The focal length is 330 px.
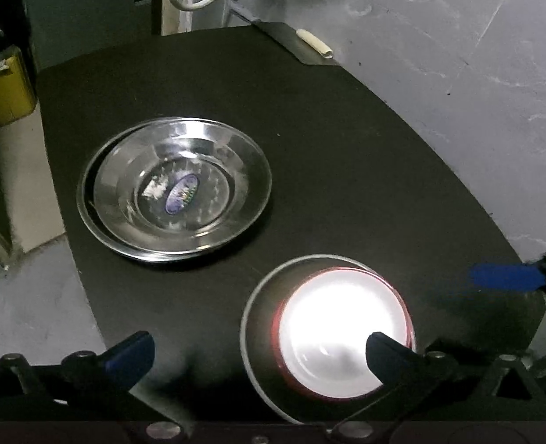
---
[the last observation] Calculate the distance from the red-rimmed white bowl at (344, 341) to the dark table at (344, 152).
around 0.260 metres
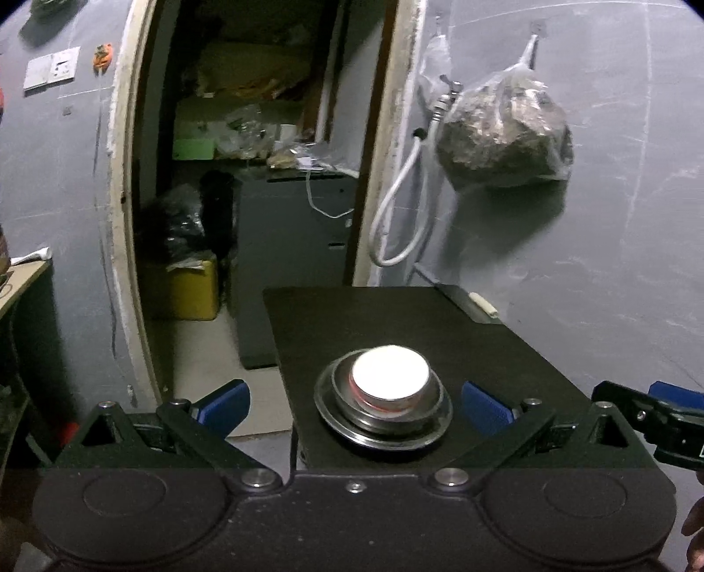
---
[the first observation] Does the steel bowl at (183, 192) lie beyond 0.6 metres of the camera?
no
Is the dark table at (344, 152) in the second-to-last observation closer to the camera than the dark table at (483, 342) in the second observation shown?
yes
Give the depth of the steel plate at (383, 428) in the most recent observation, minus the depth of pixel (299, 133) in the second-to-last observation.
-0.073 metres
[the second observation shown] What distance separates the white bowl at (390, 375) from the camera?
around 0.355 metres
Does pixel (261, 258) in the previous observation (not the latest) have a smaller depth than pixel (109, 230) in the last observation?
yes
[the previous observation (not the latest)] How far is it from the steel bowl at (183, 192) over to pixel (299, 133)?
around 0.173 metres
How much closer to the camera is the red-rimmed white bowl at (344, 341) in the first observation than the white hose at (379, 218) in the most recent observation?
0.590 metres
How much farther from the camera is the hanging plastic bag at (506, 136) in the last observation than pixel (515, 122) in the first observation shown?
0.140 metres
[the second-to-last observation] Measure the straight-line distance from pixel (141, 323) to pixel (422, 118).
around 0.470 metres
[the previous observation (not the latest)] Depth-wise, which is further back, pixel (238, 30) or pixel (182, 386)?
pixel (238, 30)
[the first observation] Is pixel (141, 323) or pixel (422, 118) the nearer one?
pixel (141, 323)
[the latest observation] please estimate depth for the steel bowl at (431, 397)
around 0.354 metres
